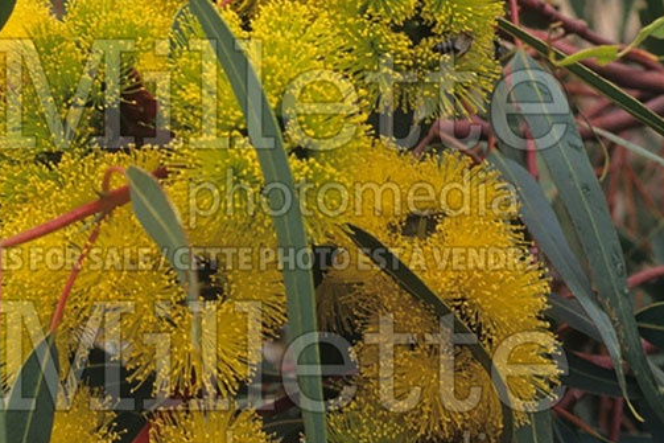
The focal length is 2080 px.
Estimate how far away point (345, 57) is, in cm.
56.8
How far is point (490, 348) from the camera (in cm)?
60.9
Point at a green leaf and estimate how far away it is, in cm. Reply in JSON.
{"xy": [285, 236], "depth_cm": 52.0}
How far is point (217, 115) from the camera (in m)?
0.55
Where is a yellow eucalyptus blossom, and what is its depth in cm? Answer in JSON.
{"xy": [454, 269], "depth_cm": 60.2}
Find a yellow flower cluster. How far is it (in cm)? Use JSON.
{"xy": [169, 110], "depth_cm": 56.2}
